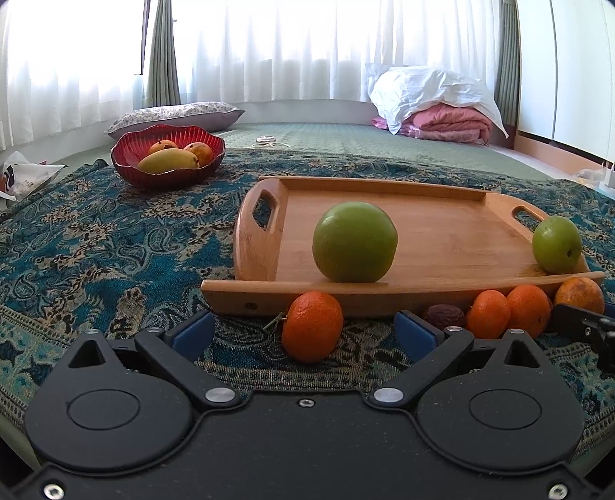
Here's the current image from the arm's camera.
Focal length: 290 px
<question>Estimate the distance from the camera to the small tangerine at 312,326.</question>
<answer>roughly 13.8cm</answer>
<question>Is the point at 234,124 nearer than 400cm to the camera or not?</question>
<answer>yes</answer>
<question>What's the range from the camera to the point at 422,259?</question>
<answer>roughly 24.1cm</answer>
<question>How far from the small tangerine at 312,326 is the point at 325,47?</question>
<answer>roughly 175.1cm</answer>
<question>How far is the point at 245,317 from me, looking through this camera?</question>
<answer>roughly 17.9cm</answer>
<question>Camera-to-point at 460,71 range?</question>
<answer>roughly 141.7cm</answer>
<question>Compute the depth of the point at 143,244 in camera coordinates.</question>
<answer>roughly 27.0cm</answer>
